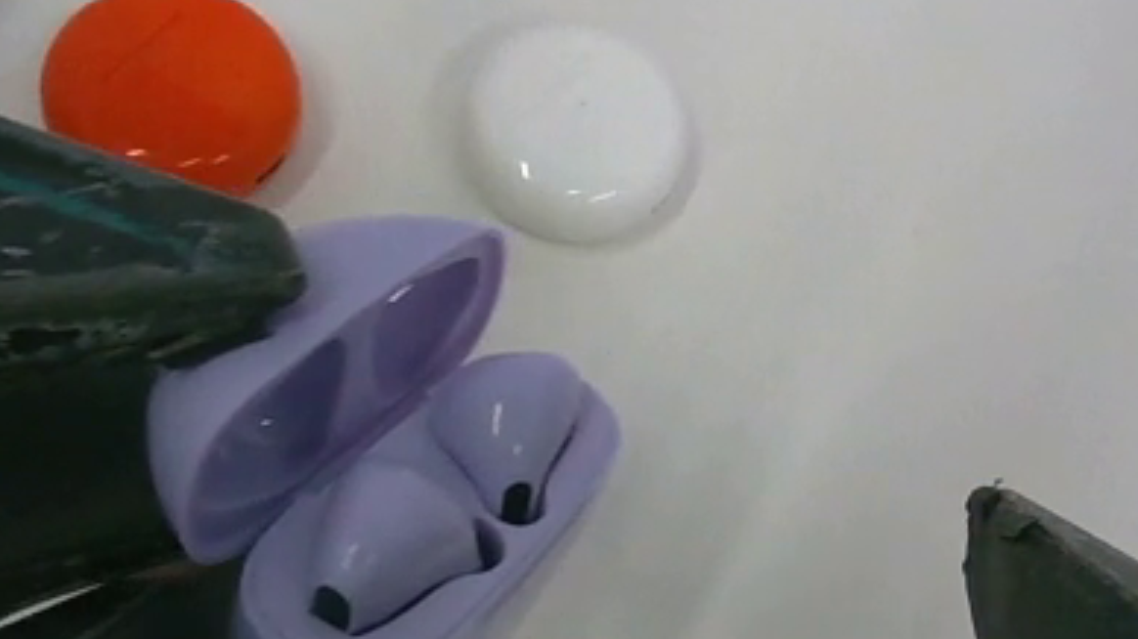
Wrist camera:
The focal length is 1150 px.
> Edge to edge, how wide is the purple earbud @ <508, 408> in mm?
14 mm.
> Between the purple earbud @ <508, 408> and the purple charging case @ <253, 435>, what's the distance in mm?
29 mm.
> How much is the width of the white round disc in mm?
47 mm.
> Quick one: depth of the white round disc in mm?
237 mm.
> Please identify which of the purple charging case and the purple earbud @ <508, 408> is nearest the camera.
The purple charging case.
